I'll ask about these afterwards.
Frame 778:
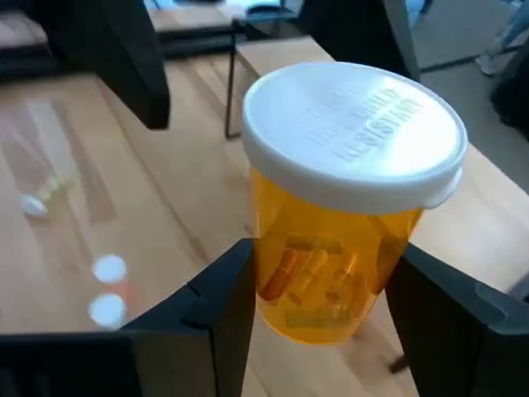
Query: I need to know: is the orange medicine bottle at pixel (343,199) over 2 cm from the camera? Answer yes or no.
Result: Yes.
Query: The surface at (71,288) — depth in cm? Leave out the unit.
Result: 38.0
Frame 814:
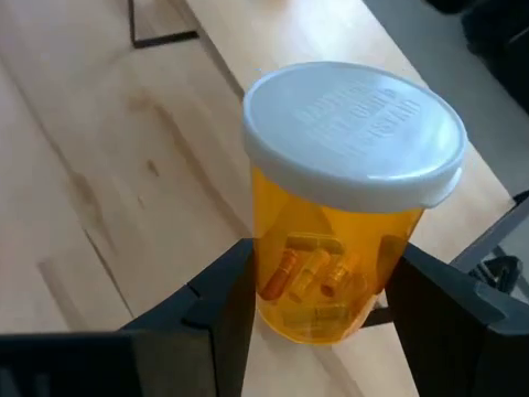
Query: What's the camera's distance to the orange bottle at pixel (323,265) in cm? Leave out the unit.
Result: 7.6
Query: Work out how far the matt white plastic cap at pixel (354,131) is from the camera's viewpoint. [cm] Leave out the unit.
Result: 6.5
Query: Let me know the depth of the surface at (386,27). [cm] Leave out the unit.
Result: 208.3
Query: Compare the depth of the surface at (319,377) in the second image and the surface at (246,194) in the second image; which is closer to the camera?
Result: surface at (319,377) in the second image
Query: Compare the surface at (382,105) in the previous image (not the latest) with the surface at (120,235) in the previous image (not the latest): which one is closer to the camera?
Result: surface at (382,105) in the previous image (not the latest)
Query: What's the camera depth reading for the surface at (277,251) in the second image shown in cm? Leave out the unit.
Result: 7.9
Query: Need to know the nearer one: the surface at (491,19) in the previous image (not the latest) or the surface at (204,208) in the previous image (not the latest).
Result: surface at (204,208) in the previous image (not the latest)
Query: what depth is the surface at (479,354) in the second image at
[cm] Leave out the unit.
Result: 5.8
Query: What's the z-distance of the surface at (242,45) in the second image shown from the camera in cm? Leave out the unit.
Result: 29.6
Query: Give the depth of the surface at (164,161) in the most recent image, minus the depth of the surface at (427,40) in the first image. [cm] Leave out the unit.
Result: -253.2
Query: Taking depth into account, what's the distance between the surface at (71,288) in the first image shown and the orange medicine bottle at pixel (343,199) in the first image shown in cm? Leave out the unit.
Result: 39.4
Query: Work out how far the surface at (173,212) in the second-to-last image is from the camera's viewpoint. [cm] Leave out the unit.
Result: 45.7
